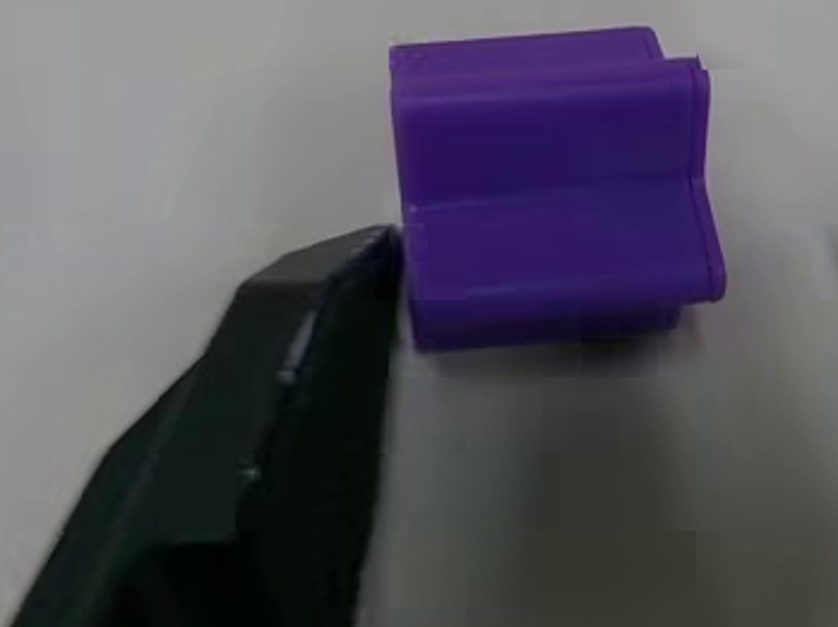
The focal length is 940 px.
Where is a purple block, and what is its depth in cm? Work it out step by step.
Position in the image: (551, 150)
Edge pixels: (544, 36), (571, 337)
Apparent size = √((571 - 544)² + (337 - 36)²) = 302 px
Real size ≈ 3.2 cm
Depth = focal length · real size / apparent size = 940 · 3.2 / 302 = 10.0 cm
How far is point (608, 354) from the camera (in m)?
0.105
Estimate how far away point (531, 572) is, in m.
0.090
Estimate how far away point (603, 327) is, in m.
0.099
